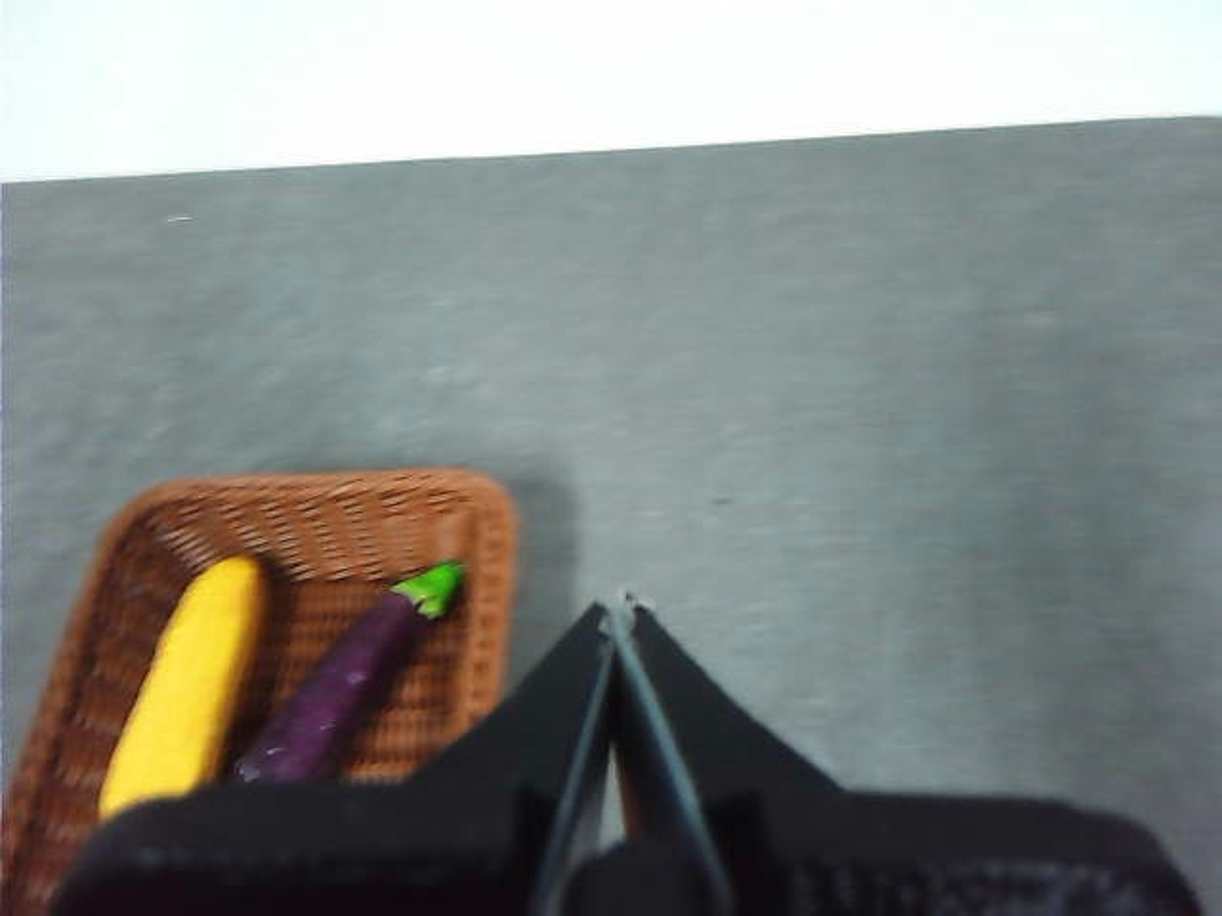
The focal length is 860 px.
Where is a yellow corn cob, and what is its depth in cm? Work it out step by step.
Pixel: (172, 743)
Edges: (147, 676), (233, 711)
Size in the image = √((233 - 147)² + (711 - 676)²) = 93 px
Real size ≈ 4.1 cm
Distance from the camera = focal length × real size / size in the image = 860 × 4.1 / 93 = 37.9 cm
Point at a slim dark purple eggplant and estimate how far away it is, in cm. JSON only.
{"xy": [302, 743], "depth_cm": 35.1}
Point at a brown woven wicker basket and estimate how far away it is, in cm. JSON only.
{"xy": [337, 535], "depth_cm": 41.2}
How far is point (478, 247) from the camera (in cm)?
56.1
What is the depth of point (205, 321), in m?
0.542
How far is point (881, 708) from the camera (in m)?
0.393
